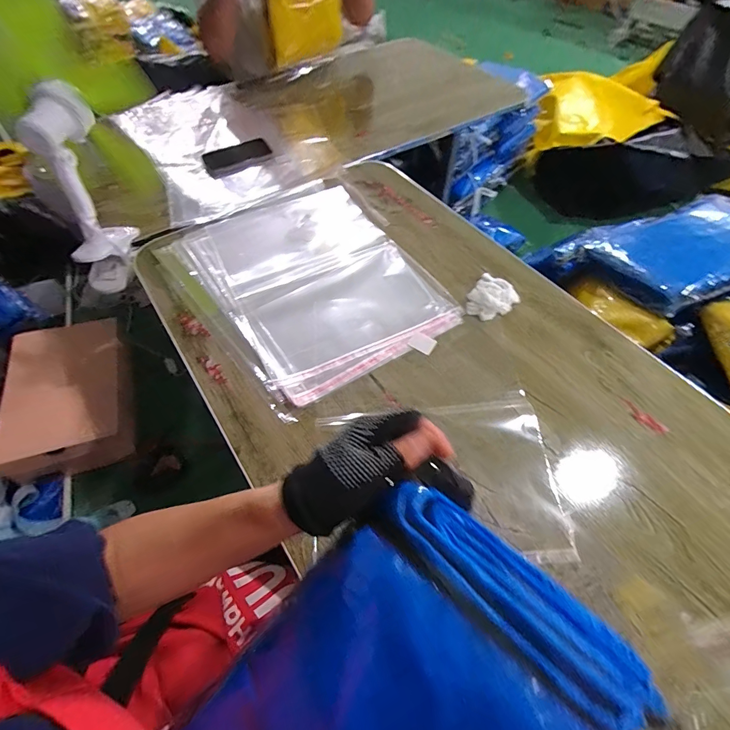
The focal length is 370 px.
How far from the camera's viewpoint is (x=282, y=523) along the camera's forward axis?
27.4 centimetres

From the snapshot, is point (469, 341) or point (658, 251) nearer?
point (469, 341)

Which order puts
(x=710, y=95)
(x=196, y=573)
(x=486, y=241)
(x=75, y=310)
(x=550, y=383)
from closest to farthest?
1. (x=196, y=573)
2. (x=550, y=383)
3. (x=486, y=241)
4. (x=75, y=310)
5. (x=710, y=95)

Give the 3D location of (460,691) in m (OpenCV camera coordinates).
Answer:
(0.062, 0.210, 0.241)

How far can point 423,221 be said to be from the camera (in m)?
0.77

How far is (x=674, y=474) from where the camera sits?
47.8 cm

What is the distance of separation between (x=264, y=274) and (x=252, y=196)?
24.9 cm

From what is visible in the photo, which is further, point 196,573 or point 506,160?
point 506,160

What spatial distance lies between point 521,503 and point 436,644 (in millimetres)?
256

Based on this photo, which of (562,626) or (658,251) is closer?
(562,626)

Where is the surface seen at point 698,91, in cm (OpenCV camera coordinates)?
(131.2, -107.6, 147.2)

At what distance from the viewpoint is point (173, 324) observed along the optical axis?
0.62m

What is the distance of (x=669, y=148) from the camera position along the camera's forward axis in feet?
4.04

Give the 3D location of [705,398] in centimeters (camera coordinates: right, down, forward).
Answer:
(49.8, 4.9, 54.7)

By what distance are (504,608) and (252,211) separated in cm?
79.0

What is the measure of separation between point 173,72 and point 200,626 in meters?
1.74

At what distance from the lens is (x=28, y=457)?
2.663ft

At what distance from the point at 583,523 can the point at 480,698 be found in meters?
0.28

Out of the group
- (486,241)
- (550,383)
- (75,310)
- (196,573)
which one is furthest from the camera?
(75,310)

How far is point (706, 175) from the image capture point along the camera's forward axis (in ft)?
4.29

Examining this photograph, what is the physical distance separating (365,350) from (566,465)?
1.041 feet

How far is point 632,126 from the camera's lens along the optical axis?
1516 mm

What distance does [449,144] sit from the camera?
3.913 ft
